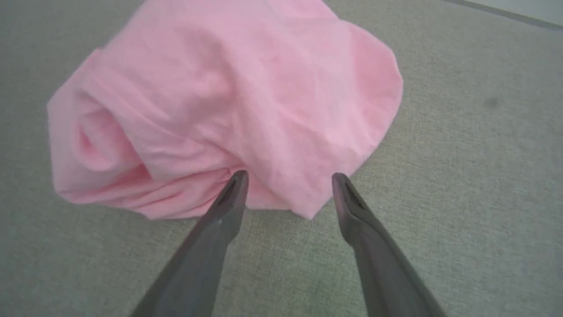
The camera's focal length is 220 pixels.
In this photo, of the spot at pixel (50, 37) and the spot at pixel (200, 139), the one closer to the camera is the spot at pixel (200, 139).
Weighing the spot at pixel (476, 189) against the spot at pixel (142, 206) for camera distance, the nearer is the spot at pixel (142, 206).
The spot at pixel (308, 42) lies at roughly 5 inches from the camera.
